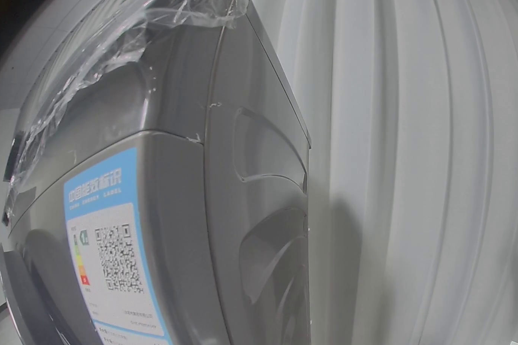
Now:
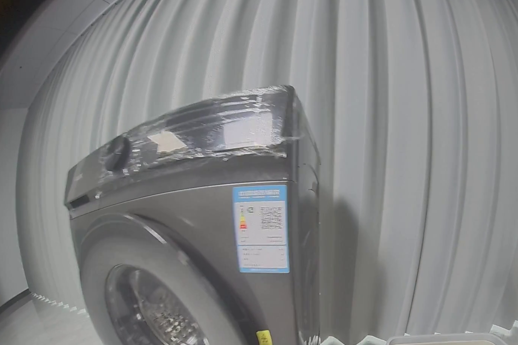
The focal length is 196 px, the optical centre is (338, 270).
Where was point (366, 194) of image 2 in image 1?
[372, 189]
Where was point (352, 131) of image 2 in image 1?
[353, 110]
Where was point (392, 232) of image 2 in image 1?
[403, 238]
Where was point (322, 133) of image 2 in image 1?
[314, 111]
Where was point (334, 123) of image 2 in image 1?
[331, 101]
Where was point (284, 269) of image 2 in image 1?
out of view
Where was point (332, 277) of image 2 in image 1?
[328, 294]
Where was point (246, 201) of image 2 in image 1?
[79, 214]
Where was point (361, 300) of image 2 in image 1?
[364, 322]
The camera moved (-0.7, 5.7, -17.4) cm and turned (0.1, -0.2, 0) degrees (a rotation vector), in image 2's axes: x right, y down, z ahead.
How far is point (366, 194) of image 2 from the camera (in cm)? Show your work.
Match in image 1: (372, 189)
Lens distortion: small
With the camera's turn undone = (372, 189) rotated by (-0.1, 0.2, 0) degrees = (373, 189)
Shift in x = 373 - 366 = 7 px, too small to triangulate
Estimated depth: about 71.6 cm
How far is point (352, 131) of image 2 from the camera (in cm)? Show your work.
Match in image 1: (353, 110)
Lens distortion: too large to triangulate
Estimated depth: about 66.0 cm
